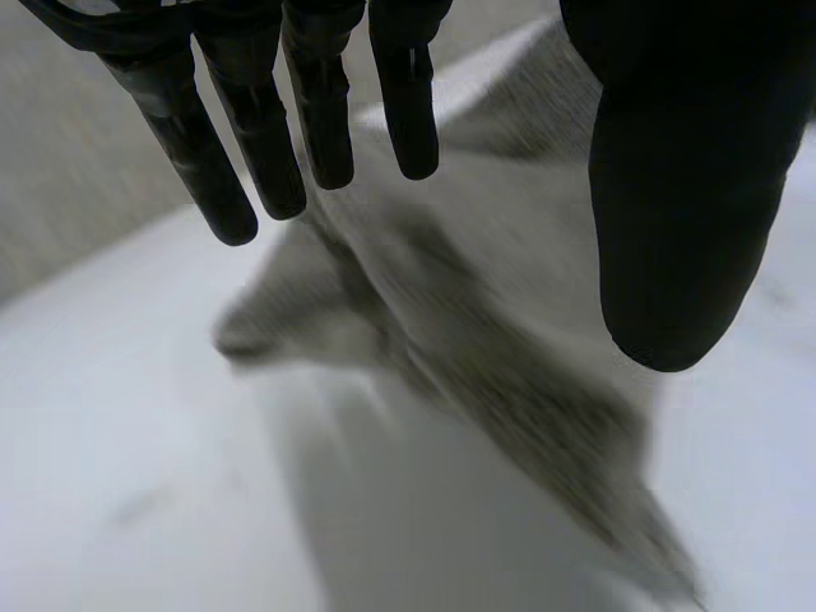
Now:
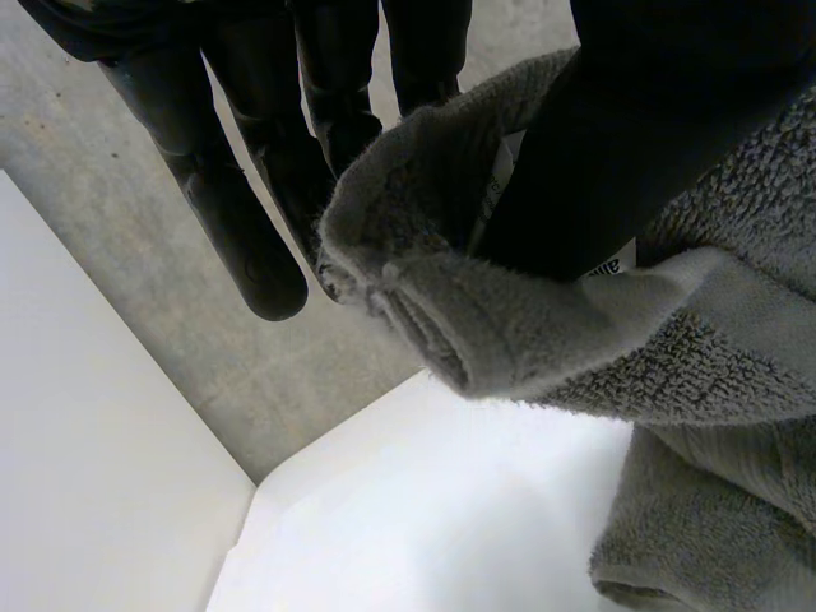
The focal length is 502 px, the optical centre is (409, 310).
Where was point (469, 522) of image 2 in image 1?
[160, 323]
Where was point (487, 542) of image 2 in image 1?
[168, 335]
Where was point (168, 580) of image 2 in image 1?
out of view
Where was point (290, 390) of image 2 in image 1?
[13, 223]
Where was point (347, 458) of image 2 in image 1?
[77, 291]
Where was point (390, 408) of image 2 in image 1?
[133, 247]
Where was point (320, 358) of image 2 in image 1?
[51, 190]
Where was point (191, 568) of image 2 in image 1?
out of view
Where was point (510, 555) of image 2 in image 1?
[181, 340]
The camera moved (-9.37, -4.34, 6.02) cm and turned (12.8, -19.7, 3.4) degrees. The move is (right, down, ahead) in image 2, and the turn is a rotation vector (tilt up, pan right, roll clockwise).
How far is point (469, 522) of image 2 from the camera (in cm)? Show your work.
Match in image 1: (160, 323)
Lens distortion: small
Without the rotation = (160, 323) rotated by (-12.8, 19.7, -3.4) degrees = (350, 441)
Disparity in x = 350 − 469 = -119 px
Pixels from centre = 350 − 409 = -59 px
Depth = (focal length × move right − pixels from centre × move ahead) / disparity = (502 × (-9.37) − (-59) × 6.02) / (-119) = (-4703.74 − (-355.18)) / (-119) = -4348.56 / (-119) = 36.5 cm
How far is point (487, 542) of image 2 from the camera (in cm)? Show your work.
Match in image 1: (168, 335)
Lens distortion: small
Without the rotation = (168, 335) rotated by (-12.8, 19.7, -3.4) degrees = (357, 452)
Disparity in x = 357 − 487 = -130 px
Pixels from centre = 357 − 409 = -52 px
Depth = (focal length × move right − pixels from centre × move ahead) / disparity = (502 × (-9.37) − (-52) × 6.02) / (-130) = (-4703.74 − (-313.04)) / (-130) = -4390.7 / (-130) = 33.8 cm
